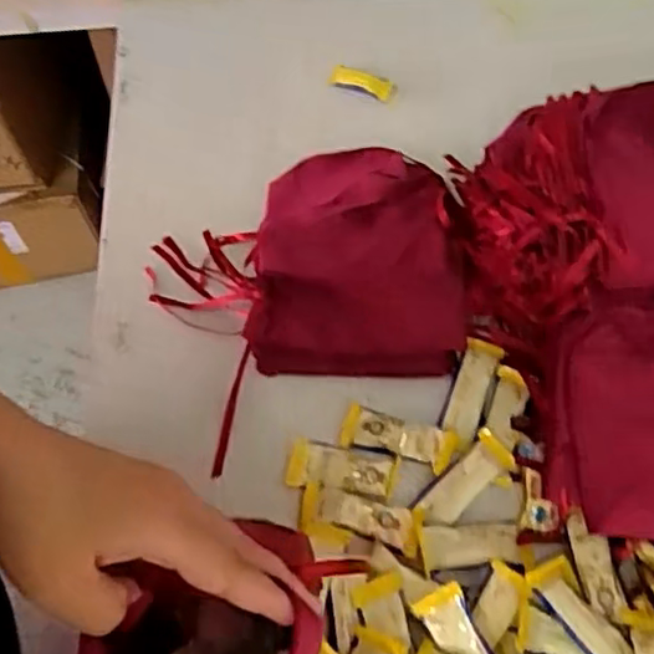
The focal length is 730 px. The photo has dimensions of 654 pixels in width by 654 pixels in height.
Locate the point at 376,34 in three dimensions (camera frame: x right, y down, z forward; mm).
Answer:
(50, -298, 700)

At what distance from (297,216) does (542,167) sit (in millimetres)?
201

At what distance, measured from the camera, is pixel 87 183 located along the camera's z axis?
3.929 ft

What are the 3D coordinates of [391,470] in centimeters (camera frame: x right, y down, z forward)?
(4.7, 9.4, 55.1)

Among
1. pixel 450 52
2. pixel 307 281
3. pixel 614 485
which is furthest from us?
pixel 450 52

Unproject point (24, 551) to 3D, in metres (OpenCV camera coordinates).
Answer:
(-0.118, 0.083, 0.324)

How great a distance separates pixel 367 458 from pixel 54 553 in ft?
0.891

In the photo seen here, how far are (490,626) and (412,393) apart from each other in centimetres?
16.0

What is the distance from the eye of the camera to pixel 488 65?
64.8 cm

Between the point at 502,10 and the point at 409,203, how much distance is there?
10.17 inches

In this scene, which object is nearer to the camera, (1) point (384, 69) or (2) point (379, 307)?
(2) point (379, 307)

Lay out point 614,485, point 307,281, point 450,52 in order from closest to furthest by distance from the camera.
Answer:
point 614,485 < point 307,281 < point 450,52

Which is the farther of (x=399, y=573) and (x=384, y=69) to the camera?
(x=384, y=69)

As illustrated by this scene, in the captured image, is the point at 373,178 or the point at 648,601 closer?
the point at 648,601

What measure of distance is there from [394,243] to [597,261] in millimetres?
172

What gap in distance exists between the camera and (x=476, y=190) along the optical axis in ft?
1.982

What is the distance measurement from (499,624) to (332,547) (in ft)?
0.381

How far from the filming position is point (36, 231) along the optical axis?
124.5cm

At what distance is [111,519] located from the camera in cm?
32.8

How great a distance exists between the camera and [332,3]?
0.732 meters

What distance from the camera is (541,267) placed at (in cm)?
54.0

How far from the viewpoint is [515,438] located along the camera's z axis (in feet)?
1.836

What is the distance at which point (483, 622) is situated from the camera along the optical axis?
0.513 meters
